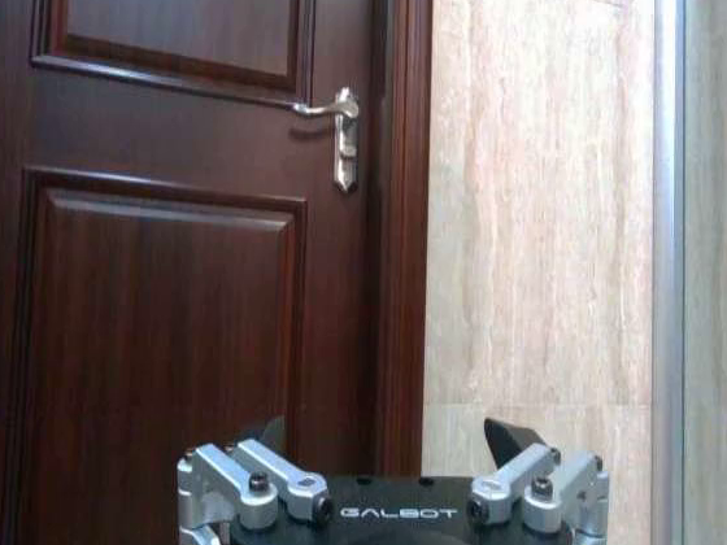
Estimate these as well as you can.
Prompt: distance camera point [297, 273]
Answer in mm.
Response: 762 mm

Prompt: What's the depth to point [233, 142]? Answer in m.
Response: 0.748 m

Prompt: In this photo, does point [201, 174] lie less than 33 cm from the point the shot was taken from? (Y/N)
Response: N

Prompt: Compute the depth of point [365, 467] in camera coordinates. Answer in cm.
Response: 72.1 cm

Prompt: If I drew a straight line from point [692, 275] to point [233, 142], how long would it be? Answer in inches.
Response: 34.8 in

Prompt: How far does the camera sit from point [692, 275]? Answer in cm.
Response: 80.5 cm

